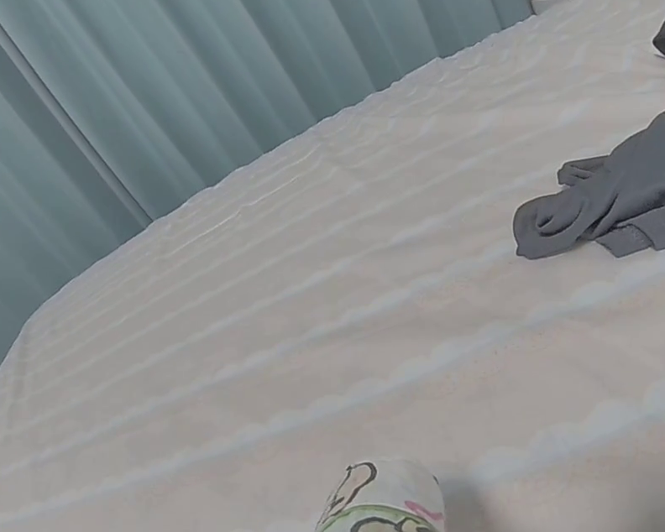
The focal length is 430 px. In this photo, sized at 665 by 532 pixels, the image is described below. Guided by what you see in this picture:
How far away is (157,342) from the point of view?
18.24 inches

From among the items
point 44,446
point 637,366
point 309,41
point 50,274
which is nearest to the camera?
point 637,366

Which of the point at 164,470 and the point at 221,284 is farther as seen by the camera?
the point at 221,284

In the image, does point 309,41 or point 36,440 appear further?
point 309,41

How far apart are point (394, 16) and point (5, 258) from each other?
1439mm

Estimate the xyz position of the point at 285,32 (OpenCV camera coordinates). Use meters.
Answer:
(-0.122, -0.622, 1.096)

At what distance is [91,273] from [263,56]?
711 mm

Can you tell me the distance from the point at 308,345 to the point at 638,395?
22.0 centimetres

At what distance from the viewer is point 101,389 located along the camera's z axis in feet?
1.47

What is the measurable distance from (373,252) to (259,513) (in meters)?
0.23

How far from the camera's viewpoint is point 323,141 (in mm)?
760

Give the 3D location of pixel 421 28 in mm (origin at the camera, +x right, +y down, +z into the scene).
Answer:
(246, -662, 1134)

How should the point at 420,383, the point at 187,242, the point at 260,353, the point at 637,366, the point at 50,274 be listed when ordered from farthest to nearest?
the point at 50,274
the point at 187,242
the point at 260,353
the point at 420,383
the point at 637,366

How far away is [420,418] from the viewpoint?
218 mm

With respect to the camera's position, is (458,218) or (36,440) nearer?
(458,218)

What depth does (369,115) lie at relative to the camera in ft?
2.44

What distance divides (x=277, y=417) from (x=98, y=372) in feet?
1.12

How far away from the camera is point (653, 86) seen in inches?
14.08

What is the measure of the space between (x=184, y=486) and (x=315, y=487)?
108 millimetres

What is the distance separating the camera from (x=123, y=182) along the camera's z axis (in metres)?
1.22

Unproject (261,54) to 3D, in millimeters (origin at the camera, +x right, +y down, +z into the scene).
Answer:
(-185, -568, 1115)

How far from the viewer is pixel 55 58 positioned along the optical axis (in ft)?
3.37

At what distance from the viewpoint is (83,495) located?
30.5 centimetres
